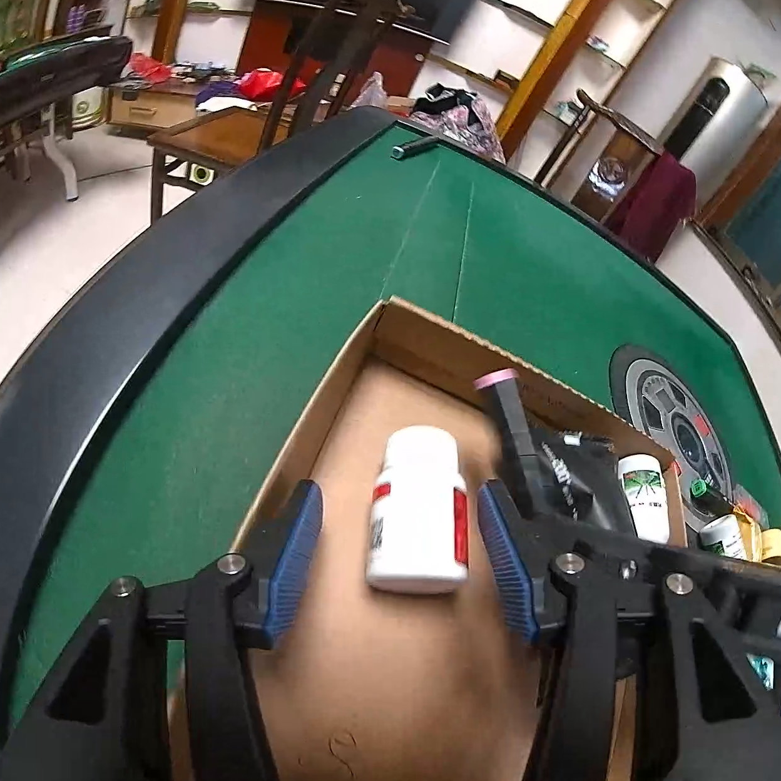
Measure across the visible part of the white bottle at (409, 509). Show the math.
True span ≈ 3.3 cm
Edge pixels: (372, 509), (467, 509)
Apparent span = 467 - 372 = 95 px
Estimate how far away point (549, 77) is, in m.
1.343
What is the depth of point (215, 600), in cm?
6.1
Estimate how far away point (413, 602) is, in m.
0.129
